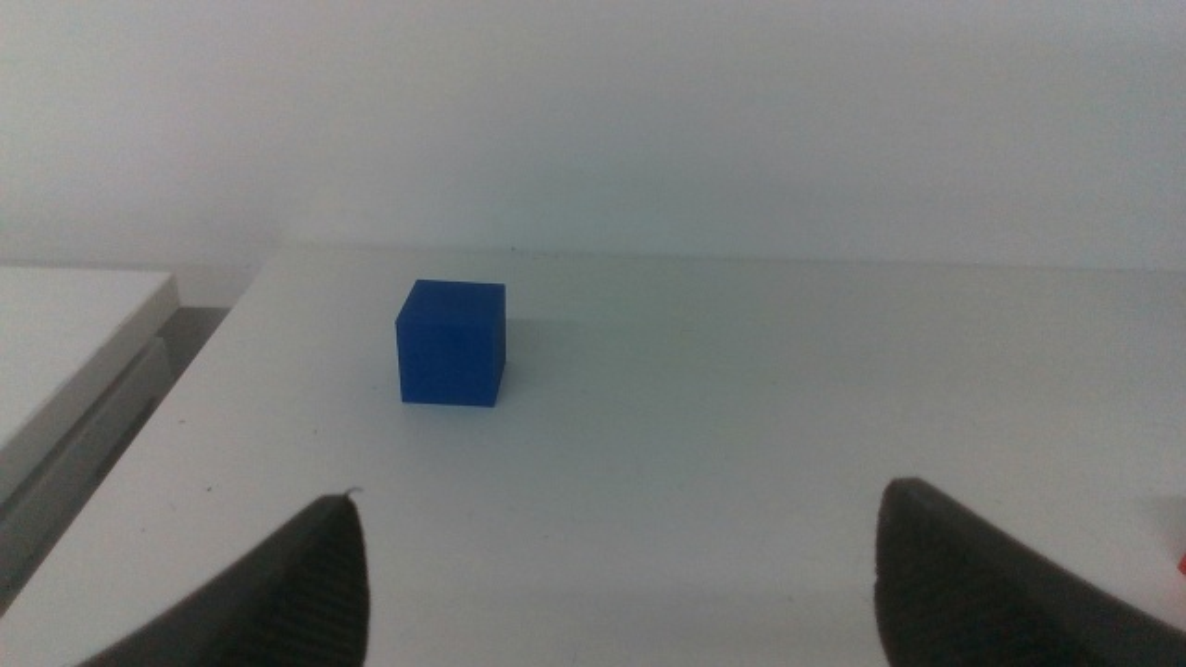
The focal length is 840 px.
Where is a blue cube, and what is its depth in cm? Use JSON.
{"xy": [451, 323], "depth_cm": 43.2}
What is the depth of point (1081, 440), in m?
0.449
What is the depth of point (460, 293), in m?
0.465
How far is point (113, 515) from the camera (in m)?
0.371
